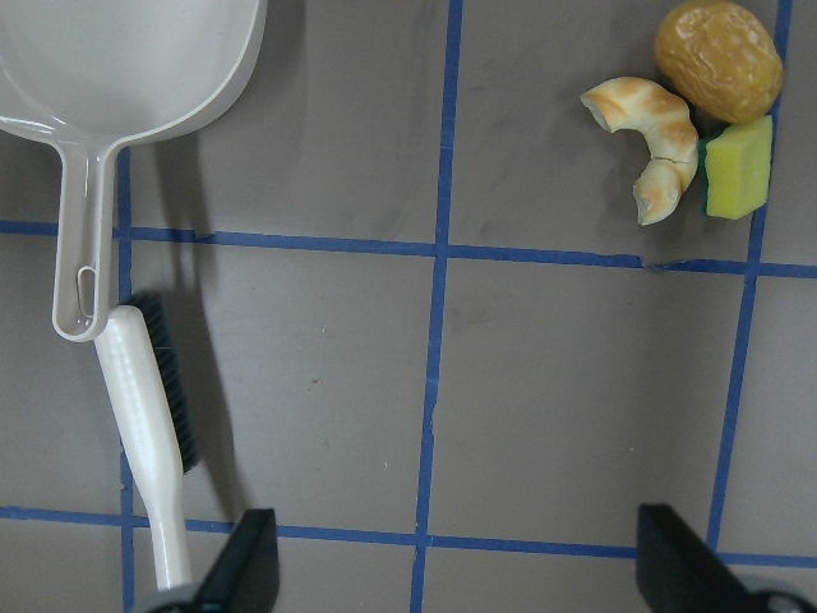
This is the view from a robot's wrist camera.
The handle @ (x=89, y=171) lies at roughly 38.5 cm from the camera.
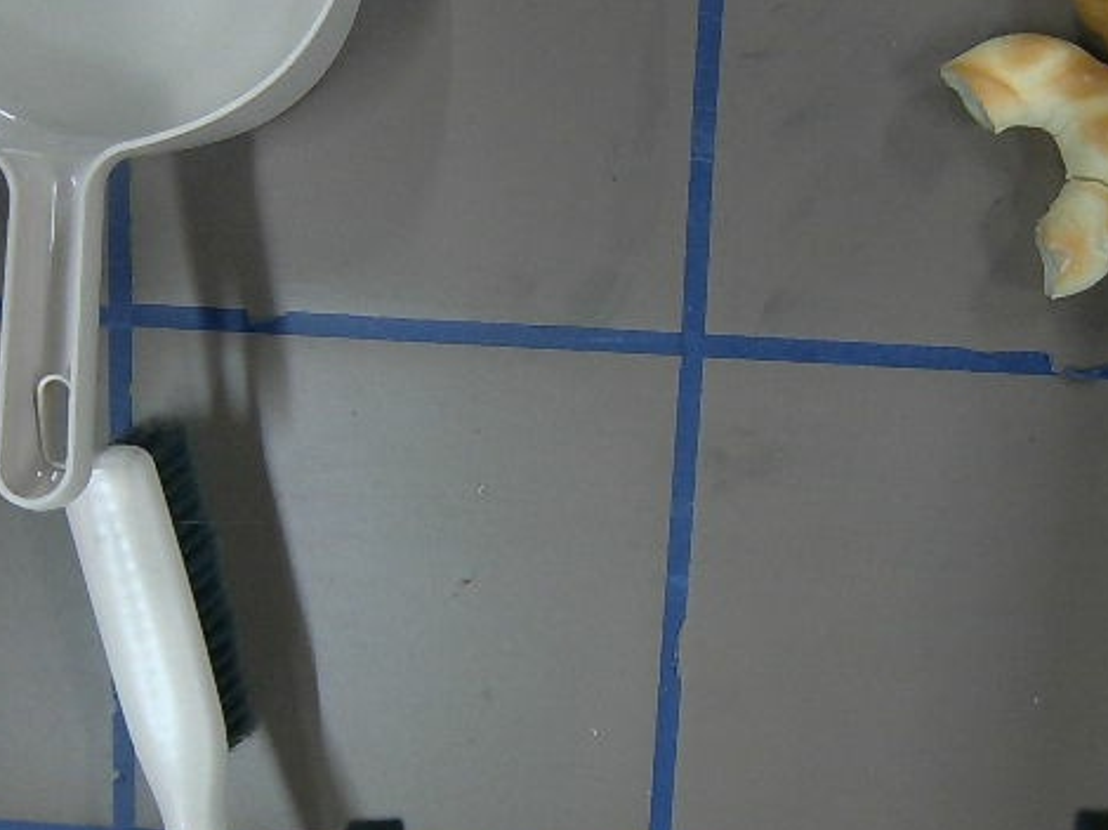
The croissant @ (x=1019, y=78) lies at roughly 42.1 cm from the camera.
